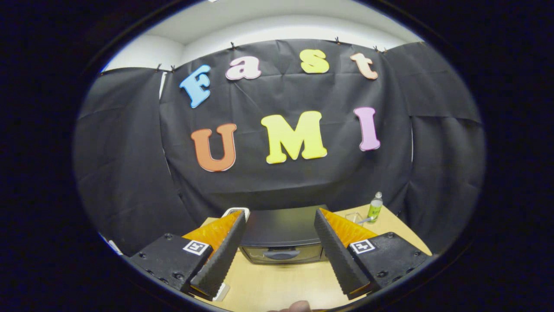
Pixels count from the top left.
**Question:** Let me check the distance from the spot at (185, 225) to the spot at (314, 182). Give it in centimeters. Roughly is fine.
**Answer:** 96cm

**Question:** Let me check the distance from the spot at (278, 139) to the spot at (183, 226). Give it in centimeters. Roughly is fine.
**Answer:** 96cm

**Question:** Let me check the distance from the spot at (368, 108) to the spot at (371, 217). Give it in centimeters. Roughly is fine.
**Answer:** 74cm

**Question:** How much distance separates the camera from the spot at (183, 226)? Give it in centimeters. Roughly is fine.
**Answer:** 68cm

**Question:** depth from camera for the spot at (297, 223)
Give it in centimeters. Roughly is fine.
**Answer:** 42cm

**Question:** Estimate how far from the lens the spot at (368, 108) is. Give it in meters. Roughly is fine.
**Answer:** 0.72m

